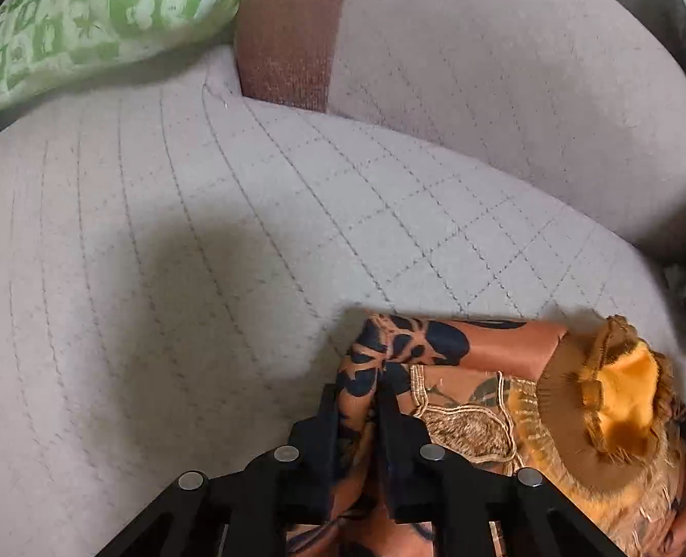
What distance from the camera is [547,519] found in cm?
4.2

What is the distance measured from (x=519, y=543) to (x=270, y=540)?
0.166 feet

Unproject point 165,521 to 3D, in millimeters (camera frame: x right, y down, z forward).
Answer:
(-40, 52, 46)

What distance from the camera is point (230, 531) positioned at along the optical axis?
4.4cm

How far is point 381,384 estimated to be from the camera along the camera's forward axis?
107 millimetres

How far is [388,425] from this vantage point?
0.276 ft

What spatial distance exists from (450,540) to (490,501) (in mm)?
17

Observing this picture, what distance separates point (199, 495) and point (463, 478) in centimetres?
6.1

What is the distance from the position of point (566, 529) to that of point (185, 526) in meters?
0.08

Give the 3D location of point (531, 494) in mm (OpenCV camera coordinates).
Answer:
(42, 47, 49)

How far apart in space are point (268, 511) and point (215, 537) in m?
0.02

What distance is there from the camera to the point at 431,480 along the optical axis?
62 mm

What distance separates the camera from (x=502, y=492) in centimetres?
5.4

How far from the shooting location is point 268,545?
4.2 cm

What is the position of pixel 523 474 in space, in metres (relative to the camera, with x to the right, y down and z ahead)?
(0.043, 0.046, 0.056)

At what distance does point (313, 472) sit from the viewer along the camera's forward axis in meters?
0.07

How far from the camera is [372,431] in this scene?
0.10 m
